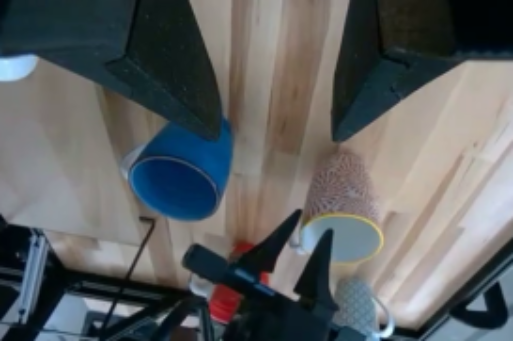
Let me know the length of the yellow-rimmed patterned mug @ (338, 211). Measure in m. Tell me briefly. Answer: Roughly 0.122 meters at its longest.
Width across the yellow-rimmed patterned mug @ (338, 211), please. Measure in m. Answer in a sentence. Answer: That'd be about 0.077 meters.
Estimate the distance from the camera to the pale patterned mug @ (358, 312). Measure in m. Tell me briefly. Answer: Depth: 0.533 meters.
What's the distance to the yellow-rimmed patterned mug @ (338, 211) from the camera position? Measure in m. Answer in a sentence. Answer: Its depth is about 0.323 meters.
